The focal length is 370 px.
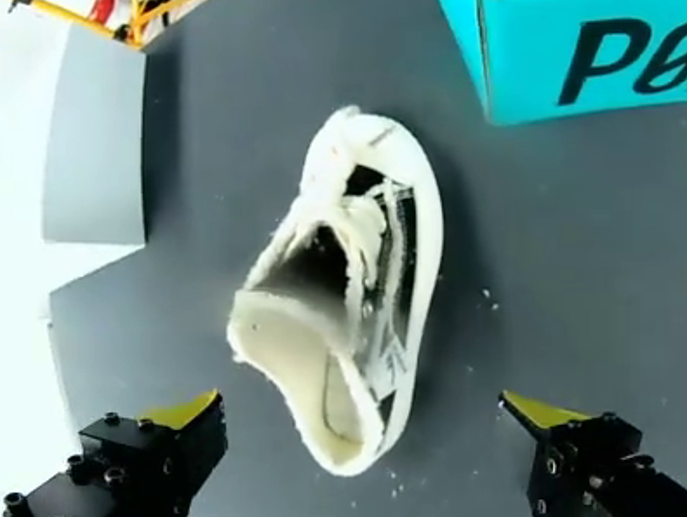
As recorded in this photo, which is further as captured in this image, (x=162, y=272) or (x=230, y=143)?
(x=162, y=272)

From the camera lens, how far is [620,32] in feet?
0.373

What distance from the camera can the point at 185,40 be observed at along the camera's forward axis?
1.272ft

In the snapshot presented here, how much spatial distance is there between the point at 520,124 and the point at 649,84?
107mm

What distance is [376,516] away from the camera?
0.278 metres

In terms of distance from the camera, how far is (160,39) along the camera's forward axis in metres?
0.411

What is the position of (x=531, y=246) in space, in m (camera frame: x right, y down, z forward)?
(0.133, -0.010, 0.237)

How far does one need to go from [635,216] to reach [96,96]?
0.558 m

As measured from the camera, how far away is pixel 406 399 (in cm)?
24.6

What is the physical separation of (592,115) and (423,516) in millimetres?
359

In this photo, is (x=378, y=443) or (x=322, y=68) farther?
(x=322, y=68)

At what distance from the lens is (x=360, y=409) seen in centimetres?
21.3

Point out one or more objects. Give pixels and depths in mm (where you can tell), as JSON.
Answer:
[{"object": "shoebox", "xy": [660, 53]}, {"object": "shoe", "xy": [345, 277], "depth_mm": 209}]

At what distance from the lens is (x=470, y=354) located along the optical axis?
0.253 meters

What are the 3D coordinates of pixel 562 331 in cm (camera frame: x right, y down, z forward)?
(15.6, 5.1, 22.6)

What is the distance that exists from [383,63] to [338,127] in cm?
10.1

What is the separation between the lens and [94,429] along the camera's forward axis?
0.067 m

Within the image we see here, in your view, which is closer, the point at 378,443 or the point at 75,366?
the point at 378,443
